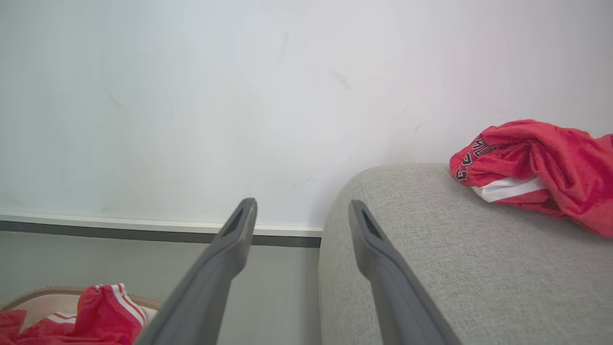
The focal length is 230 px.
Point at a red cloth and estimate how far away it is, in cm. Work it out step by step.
Position in the image: (522, 150)
Opposite edges: (529, 209), (545, 123)
Size in the image = sqrt((545 - 529)^2 + (209 - 123)^2) = 87 px
Real size ≈ 8.4 cm
Distance = focal length * real size / size in the image = 230 * 8.4 / 87 = 22.2 cm
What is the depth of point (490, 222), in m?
0.226
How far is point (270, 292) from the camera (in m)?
0.541
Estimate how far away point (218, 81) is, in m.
0.420
